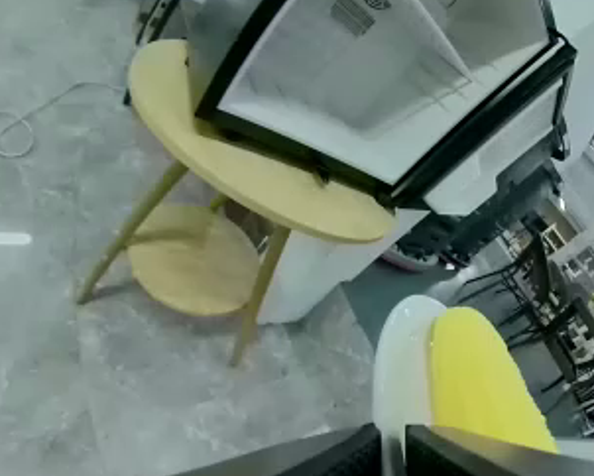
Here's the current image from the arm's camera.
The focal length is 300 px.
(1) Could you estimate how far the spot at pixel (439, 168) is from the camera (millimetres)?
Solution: 540mm from the camera.
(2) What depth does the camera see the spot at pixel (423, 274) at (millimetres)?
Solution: 1550mm, roughly.
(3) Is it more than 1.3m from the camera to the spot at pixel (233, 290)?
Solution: No
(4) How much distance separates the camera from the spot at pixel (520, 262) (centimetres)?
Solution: Its depth is about 159.0cm.
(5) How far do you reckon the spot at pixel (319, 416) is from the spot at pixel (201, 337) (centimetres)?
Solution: ~49.8cm
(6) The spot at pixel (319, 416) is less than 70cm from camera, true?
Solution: No
